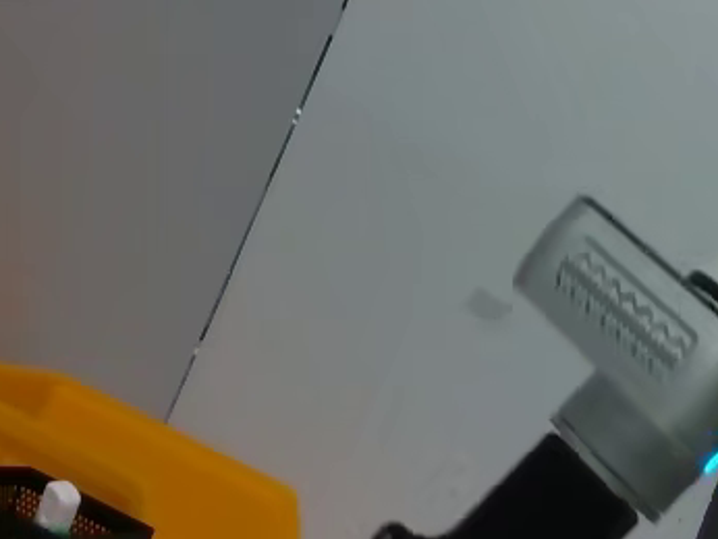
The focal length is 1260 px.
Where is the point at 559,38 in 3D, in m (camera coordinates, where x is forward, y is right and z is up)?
(0.935, 0.150, 0.174)

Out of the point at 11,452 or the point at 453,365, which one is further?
the point at 453,365

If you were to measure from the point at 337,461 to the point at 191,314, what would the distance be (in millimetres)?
154

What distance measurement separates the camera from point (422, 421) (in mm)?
937

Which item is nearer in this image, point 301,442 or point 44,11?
point 44,11

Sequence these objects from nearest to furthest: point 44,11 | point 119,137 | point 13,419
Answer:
point 13,419 → point 44,11 → point 119,137

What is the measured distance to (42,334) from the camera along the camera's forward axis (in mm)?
809

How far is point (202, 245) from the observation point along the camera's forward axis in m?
0.932

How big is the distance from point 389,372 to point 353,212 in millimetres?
124

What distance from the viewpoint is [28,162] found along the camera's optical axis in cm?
73.7

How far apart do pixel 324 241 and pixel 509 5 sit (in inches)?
9.00

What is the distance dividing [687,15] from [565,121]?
11.8cm

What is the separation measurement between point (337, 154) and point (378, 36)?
9.7 centimetres

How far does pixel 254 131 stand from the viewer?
0.933m

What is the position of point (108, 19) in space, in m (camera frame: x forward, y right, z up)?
(0.748, -0.145, 0.146)

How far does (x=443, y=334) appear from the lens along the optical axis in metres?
0.939

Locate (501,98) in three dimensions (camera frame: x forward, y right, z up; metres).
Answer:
(0.943, 0.107, 0.129)

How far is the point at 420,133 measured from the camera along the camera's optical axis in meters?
0.956

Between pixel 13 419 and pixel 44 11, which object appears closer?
pixel 13 419

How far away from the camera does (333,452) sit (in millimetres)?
951

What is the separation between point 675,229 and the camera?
90.0cm

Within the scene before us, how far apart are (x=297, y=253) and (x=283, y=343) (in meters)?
0.069

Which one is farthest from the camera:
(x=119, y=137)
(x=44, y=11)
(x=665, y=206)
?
(x=665, y=206)
